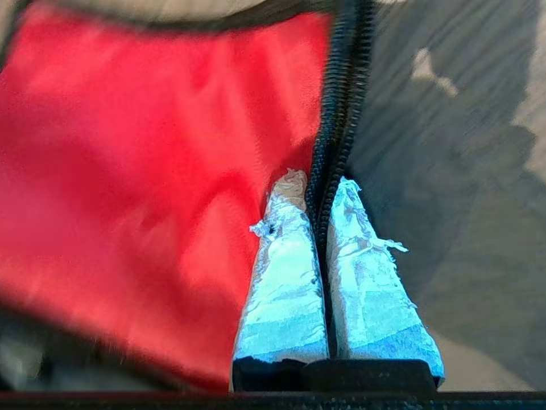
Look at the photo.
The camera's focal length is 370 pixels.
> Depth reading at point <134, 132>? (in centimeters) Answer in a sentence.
Point <134, 132> sits 24.7 centimetres from the camera.
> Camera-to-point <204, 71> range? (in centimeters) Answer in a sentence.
The camera is separated from point <204, 71> by 22.2 centimetres.
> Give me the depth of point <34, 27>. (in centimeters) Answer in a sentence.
Point <34, 27> sits 25.5 centimetres from the camera.
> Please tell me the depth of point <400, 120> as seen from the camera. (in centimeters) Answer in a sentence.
The camera sees point <400, 120> at a depth of 20.9 centimetres.
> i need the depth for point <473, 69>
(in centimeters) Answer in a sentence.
Point <473, 69> is at a depth of 18.3 centimetres.
